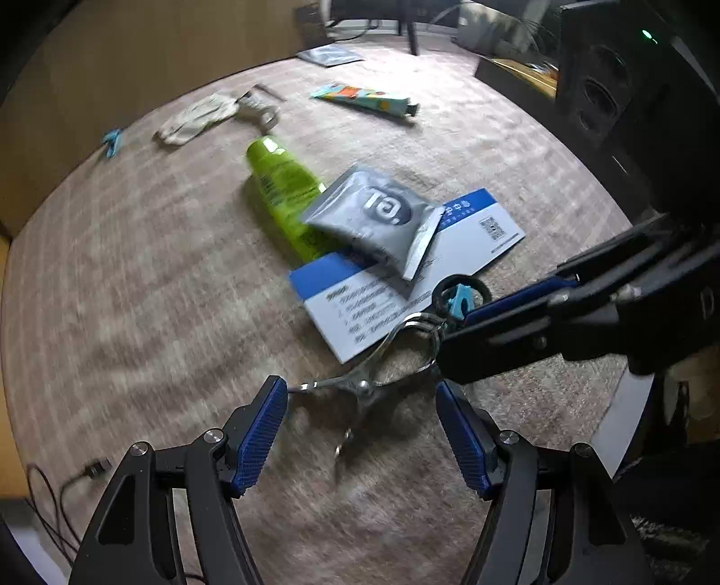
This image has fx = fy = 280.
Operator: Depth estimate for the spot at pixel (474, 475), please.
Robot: About 6.7 cm.
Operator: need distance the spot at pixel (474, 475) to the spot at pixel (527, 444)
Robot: About 1.9 cm.
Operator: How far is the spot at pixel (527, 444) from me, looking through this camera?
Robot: About 6.5 cm.
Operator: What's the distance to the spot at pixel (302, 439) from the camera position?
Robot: About 13.6 cm.
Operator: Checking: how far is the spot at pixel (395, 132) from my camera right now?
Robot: About 23.3 cm.
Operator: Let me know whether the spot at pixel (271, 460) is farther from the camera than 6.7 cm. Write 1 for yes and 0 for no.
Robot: 1
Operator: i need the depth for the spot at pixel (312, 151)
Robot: About 21.2 cm.
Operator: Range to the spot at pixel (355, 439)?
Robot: About 13.9 cm.
